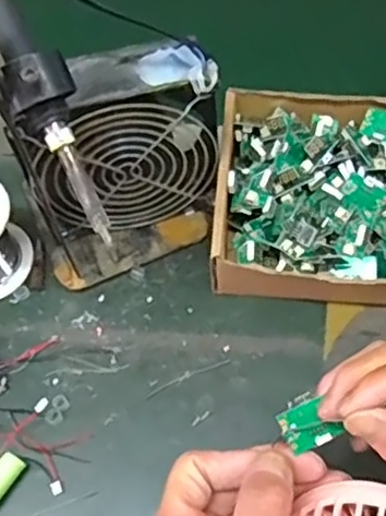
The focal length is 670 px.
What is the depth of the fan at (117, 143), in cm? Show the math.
Endpoints: (97, 52), (97, 284)
Actual size: about 15.0 cm
Apparent size = 284 - 52 = 232 px
Distance from the camera = focal length * actual size / apparent size = 670 * 15.0 / 232 = 43.3 cm
